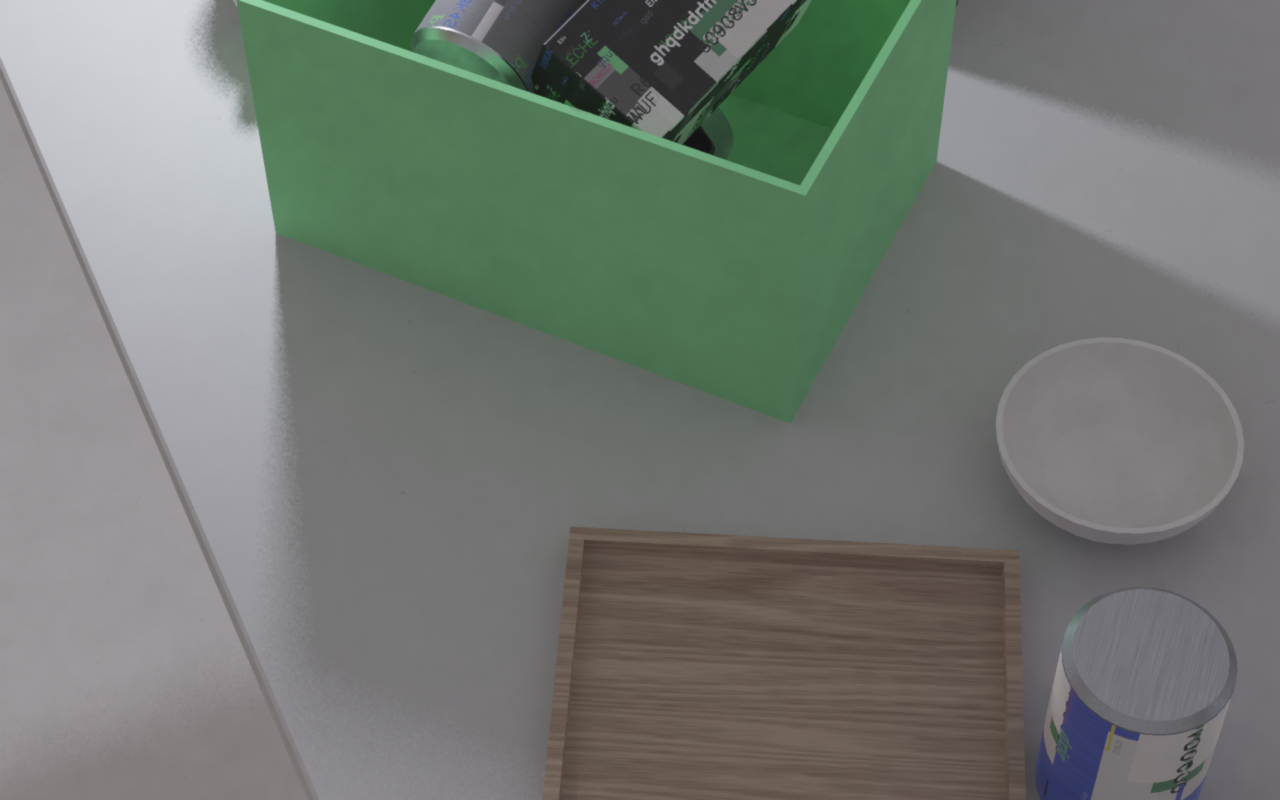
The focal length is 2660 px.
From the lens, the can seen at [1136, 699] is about 1.11 meters away.
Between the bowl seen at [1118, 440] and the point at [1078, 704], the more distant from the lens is the bowl seen at [1118, 440].
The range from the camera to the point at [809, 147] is 1.45 meters.
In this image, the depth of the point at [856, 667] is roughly 1.25 meters.
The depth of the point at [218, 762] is 2.14 meters.
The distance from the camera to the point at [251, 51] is 1.31 meters.
